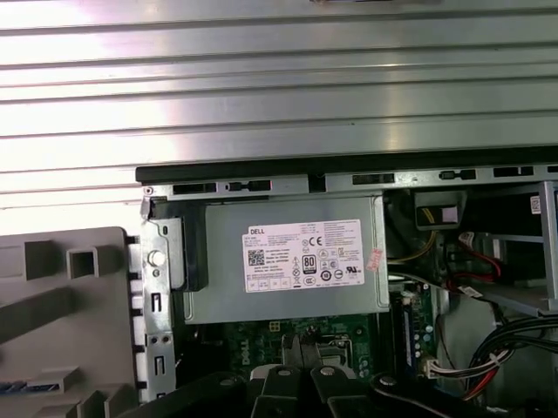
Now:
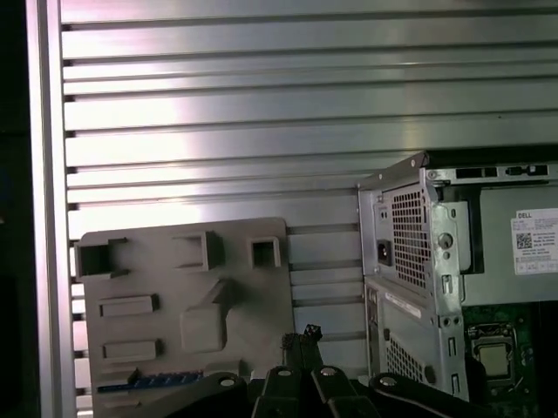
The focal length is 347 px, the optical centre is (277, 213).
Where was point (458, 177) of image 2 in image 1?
[174, 193]
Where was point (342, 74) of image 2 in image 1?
[185, 83]
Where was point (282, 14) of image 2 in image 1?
[126, 24]
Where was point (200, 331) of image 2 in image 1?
out of view
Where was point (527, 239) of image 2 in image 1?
[259, 256]
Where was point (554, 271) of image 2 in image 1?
[288, 288]
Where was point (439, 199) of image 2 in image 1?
[150, 216]
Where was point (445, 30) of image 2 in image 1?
[291, 38]
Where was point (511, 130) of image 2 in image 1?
[359, 137]
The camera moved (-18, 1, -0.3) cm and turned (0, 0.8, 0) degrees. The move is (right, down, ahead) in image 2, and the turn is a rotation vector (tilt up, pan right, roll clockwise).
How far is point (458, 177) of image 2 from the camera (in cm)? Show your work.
In image 1: (174, 193)
Lens distortion: small
Corrected for the turn = (174, 193) rotated by (0, -0.8, 0) degrees = (169, 193)
Disparity in x = 169 − 458 = -289 px
Pixels from centre = 169 − 277 = -108 px
Depth = (focal length × move right − pixels from centre × move ahead) ÷ disparity = (347 × (-18) − (-108) × (-0.3)) ÷ (-289) = (-6246 − 32.4) ÷ (-289) = -6278.4 ÷ (-289) = 21.7 cm
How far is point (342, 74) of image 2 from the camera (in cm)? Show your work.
In image 1: (185, 83)
Lens distortion: small
Corrected for the turn = (185, 83) rotated by (0, -0.8, 0) degrees = (180, 83)
Disparity in x = 180 − 342 = -162 px
Pixels from centre = 180 − 277 = -97 px
Depth = (focal length × move right − pixels from centre × move ahead) ÷ disparity = (347 × (-18) − (-97) × (-0.3)) ÷ (-162) = (-6246 − 29.1) ÷ (-162) = -6275.1 ÷ (-162) = 38.7 cm
